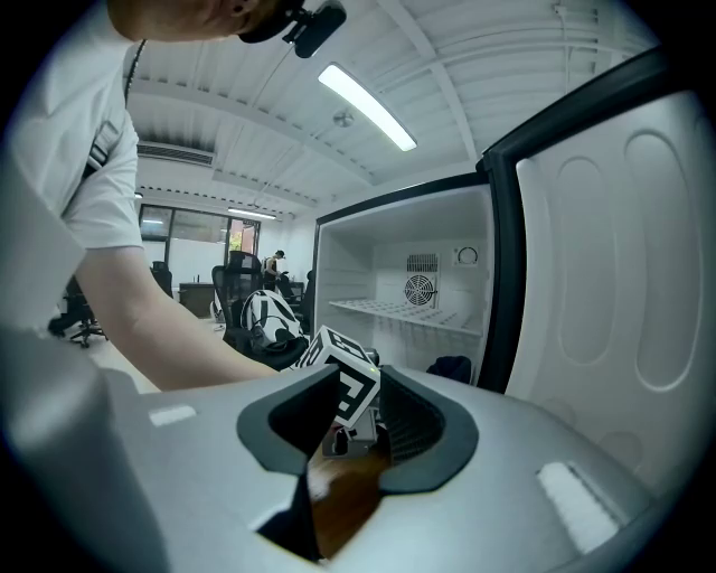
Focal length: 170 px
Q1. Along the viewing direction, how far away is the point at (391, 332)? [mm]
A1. 510 mm

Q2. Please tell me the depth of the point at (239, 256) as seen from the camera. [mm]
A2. 1155 mm

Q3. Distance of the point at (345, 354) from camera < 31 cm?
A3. yes

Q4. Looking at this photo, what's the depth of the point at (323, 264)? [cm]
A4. 42.6 cm

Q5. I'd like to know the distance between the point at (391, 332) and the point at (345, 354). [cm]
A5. 38.9 cm

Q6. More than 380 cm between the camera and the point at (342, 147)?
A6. no

